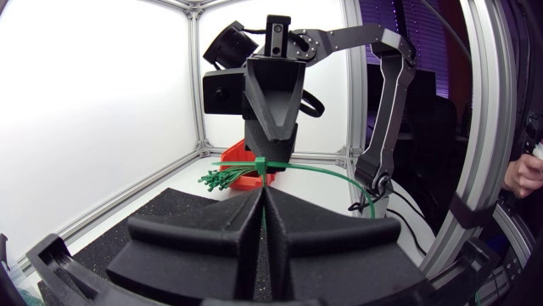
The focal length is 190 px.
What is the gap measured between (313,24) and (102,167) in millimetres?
936

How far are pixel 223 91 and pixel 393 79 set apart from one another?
1.129ft

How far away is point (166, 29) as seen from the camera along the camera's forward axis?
675mm

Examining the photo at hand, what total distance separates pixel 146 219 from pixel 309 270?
1.62 inches

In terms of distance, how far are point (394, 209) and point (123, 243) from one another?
0.706m

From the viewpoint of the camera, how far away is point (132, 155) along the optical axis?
590 millimetres

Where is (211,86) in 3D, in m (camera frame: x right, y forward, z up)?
(-0.054, 0.190, 0.054)

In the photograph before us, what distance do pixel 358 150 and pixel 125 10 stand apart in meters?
1.054

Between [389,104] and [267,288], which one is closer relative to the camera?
[267,288]

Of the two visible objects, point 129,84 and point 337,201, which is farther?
point 129,84

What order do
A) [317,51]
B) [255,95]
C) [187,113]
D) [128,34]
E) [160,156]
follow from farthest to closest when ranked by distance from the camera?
[187,113] → [160,156] → [128,34] → [317,51] → [255,95]

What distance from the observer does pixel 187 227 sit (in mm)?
40

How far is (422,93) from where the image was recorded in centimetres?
104.9

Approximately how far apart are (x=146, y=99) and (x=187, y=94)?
0.839 ft

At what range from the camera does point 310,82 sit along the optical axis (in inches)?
28.99

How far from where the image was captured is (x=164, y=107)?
735mm

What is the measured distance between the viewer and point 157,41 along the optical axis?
2.108ft

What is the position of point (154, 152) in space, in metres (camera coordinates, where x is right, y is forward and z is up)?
(-0.444, 0.697, -0.057)

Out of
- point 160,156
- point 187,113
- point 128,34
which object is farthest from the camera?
point 187,113

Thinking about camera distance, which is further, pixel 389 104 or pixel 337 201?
pixel 337 201

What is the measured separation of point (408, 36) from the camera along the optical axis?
1627 millimetres

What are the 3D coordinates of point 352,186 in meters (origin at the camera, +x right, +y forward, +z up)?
(0.263, 0.514, -0.141)

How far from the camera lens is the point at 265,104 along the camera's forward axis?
0.411ft
